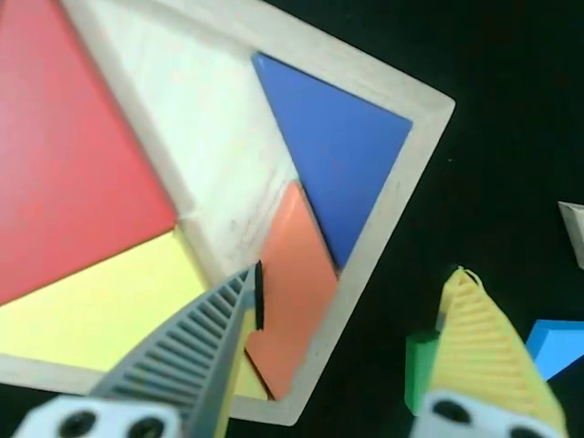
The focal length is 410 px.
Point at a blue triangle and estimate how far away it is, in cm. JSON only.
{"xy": [554, 344], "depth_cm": 16.8}
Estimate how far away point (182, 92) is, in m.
0.113
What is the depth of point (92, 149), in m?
0.111
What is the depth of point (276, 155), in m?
0.125
